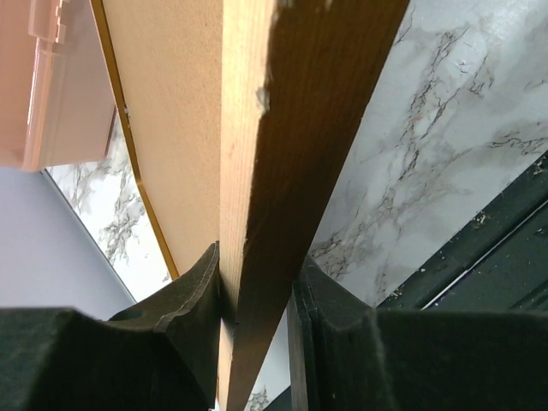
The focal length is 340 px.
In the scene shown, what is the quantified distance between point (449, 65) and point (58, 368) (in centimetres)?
32.1

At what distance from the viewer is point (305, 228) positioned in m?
0.09

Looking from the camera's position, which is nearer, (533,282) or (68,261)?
(533,282)

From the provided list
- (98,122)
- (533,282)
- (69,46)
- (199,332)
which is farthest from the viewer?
(98,122)

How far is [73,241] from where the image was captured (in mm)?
637

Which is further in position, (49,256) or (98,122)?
(49,256)

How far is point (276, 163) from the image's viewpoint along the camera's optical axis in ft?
0.21

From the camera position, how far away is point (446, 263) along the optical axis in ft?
0.97

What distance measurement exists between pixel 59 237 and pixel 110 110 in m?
0.28

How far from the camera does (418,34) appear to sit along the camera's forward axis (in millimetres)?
283

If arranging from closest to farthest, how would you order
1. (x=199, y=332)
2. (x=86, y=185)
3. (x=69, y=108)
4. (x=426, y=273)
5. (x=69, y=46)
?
(x=199, y=332) → (x=426, y=273) → (x=69, y=46) → (x=69, y=108) → (x=86, y=185)

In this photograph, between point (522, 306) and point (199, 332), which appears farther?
point (522, 306)

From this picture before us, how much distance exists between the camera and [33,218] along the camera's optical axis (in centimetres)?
63.0

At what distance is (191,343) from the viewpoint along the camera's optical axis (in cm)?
7.0

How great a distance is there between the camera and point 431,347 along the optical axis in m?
0.03

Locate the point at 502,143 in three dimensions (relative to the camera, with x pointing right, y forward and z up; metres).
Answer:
(0.178, 0.261, 0.052)

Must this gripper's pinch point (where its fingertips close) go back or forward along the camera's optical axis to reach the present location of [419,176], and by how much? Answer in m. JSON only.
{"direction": "forward", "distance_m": 0.148}

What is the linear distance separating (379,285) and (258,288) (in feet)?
0.84

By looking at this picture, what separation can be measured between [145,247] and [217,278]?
450mm

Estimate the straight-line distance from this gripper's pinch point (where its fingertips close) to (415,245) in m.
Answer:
0.21

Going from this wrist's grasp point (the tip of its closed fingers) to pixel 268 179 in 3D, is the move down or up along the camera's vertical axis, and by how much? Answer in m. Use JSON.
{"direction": "up", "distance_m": 0.025}

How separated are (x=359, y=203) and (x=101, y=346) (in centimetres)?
30.8

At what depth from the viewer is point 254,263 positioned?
0.09 metres

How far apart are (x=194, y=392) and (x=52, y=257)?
0.64 meters

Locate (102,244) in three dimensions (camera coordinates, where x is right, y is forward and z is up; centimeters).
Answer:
(-30.4, 58.3, -6.1)

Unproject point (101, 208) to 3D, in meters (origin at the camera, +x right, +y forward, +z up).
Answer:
(-0.300, 0.571, 0.002)

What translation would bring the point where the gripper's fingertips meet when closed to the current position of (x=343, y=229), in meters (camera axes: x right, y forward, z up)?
(0.075, 0.192, -0.001)
